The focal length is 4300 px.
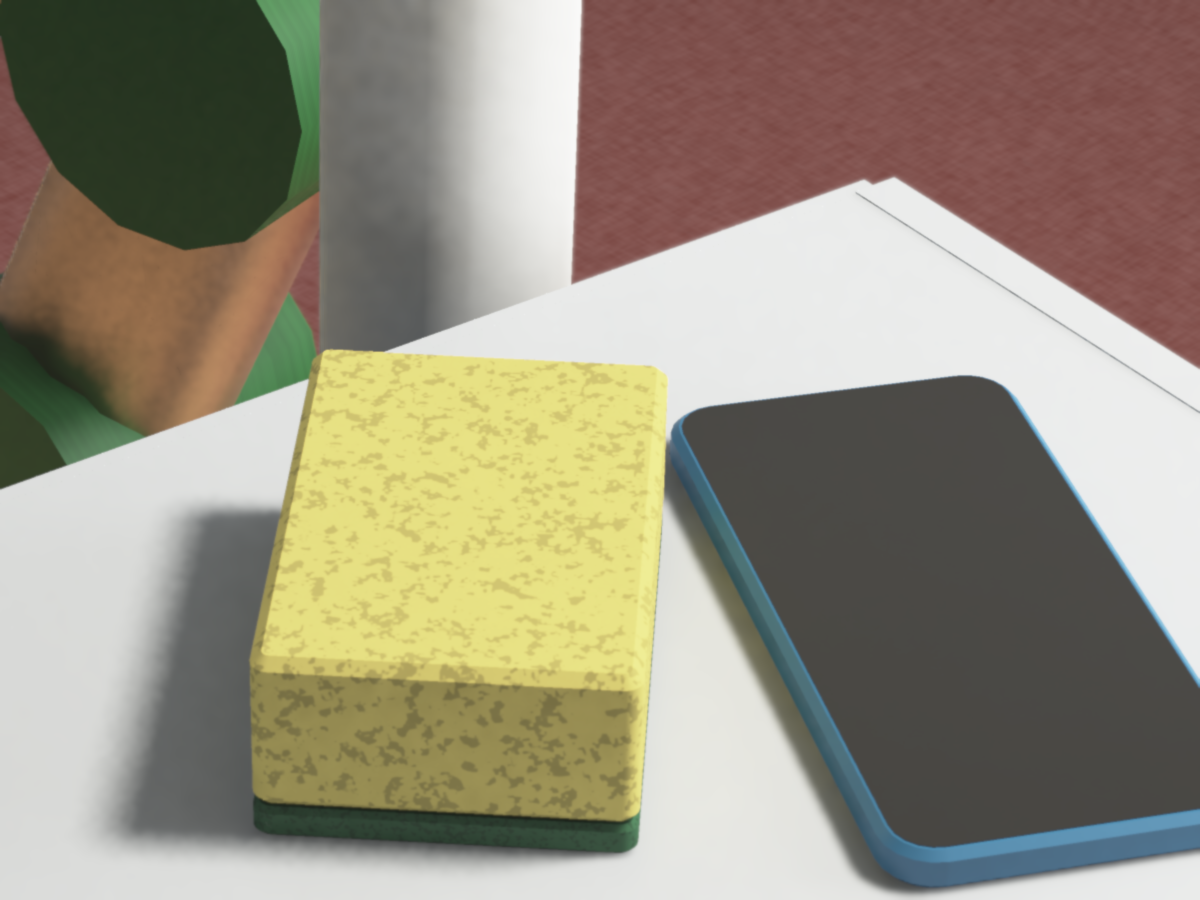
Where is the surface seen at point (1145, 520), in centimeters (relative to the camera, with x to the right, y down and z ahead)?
(10.3, 1.3, 81.0)

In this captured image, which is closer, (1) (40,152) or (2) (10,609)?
(2) (10,609)

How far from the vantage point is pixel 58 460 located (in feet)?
3.846

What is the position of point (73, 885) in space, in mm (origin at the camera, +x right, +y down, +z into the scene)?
(-87, 72, 711)

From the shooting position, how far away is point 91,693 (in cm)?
75.6

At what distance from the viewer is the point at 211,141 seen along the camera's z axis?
108.4cm

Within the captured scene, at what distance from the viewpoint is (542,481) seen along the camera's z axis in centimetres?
75.0

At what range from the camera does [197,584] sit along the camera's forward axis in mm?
784

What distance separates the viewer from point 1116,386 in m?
0.850

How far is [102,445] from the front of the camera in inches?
46.52

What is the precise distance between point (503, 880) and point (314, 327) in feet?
7.876

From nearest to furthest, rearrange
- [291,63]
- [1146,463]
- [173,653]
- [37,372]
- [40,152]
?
[173,653] → [1146,463] → [291,63] → [37,372] → [40,152]

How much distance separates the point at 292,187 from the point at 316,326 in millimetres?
2030

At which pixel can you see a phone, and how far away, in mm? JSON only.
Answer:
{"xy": [951, 627], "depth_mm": 765}

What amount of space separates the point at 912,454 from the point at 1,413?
42.7 centimetres

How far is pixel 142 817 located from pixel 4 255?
2486 mm

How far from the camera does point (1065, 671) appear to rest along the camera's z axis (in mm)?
754

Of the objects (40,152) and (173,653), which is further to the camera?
(40,152)
